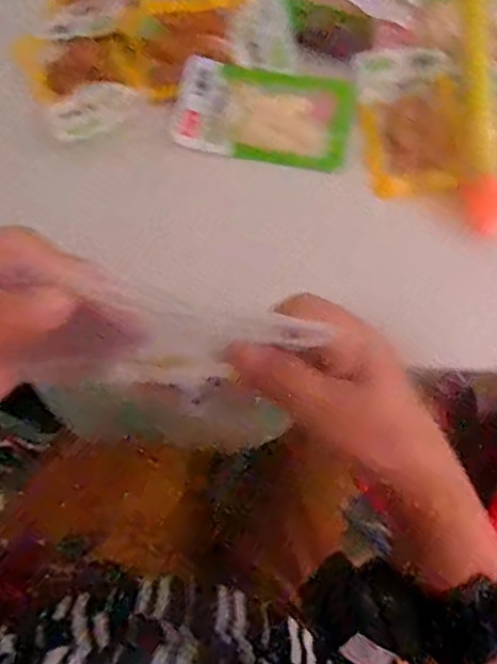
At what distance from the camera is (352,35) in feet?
1.58

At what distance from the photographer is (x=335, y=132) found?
0.47 meters

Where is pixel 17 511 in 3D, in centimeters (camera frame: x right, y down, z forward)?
(-9.9, 7.7, 29.8)

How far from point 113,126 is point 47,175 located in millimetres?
65

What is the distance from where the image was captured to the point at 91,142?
492 millimetres

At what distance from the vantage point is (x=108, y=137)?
0.49 metres

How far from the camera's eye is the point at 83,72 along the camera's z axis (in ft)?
1.66

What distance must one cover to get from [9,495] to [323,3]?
1.420 ft

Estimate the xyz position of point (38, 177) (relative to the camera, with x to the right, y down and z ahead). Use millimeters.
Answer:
(-164, -128, 500)

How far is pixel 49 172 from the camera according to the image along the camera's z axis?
49.8cm

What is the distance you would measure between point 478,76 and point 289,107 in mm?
158

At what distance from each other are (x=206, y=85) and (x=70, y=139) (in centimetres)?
11.6

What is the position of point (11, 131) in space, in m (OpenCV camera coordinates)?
(-0.186, -0.165, 0.499)

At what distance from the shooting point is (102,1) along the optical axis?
537 millimetres

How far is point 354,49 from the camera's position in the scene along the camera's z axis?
1.582 ft

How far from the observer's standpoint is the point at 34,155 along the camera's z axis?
49.8cm
